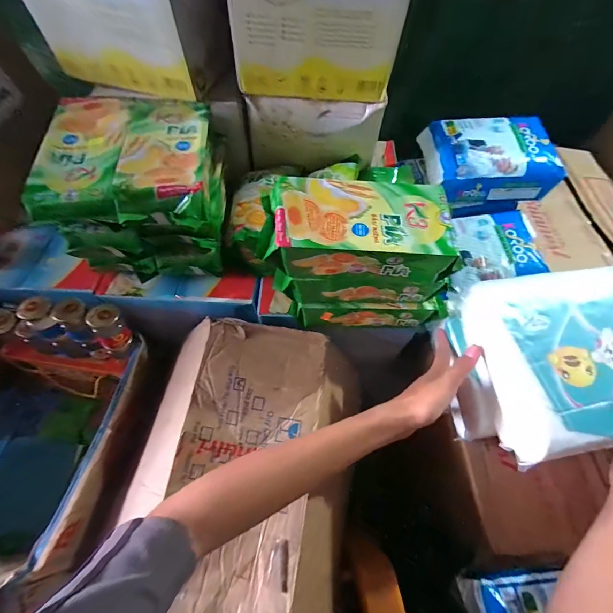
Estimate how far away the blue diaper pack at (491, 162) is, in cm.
61.8
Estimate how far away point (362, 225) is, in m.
0.358
